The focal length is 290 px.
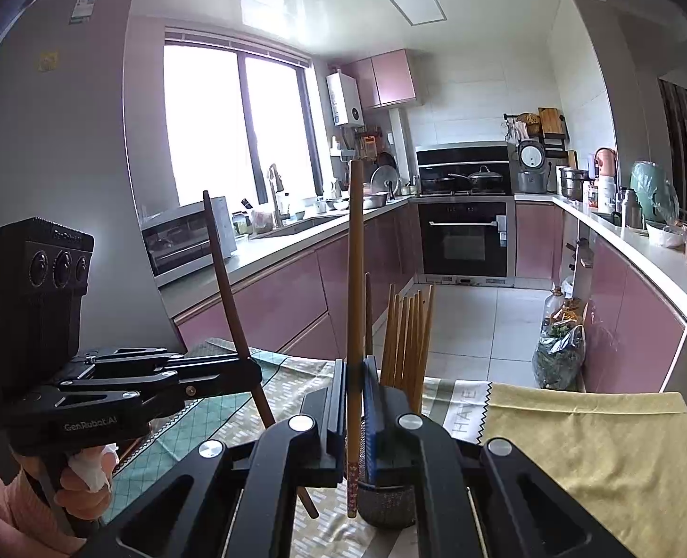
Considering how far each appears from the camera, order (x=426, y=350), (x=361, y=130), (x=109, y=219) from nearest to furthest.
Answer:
(x=426, y=350), (x=109, y=219), (x=361, y=130)

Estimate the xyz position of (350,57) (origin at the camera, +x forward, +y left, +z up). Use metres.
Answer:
(2.234, -0.050, 2.183)

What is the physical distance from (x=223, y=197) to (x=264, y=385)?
2.887 ft

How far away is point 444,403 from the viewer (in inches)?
13.70

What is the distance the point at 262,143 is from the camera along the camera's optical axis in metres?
1.926

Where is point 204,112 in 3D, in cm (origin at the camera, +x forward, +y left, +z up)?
(143.9, 86.4, 104.7)

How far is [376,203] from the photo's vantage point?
1.916 meters

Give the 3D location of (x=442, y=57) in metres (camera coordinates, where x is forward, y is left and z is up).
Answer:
(2.137, -0.951, 2.239)

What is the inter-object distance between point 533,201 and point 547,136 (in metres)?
0.812

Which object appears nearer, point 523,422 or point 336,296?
point 523,422

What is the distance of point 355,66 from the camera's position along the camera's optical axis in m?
2.368

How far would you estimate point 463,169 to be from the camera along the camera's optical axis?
2357 millimetres

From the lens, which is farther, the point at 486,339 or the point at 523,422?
the point at 486,339

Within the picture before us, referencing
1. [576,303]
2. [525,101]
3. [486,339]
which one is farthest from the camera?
[525,101]

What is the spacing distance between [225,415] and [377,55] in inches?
121.24

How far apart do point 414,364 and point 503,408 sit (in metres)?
0.189

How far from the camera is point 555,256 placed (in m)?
1.871

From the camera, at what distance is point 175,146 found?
4.271ft

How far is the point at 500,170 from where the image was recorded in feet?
7.146

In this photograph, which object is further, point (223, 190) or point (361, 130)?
point (361, 130)

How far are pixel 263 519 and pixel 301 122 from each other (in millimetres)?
2692

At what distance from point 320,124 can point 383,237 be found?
121.8 centimetres

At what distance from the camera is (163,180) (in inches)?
45.00
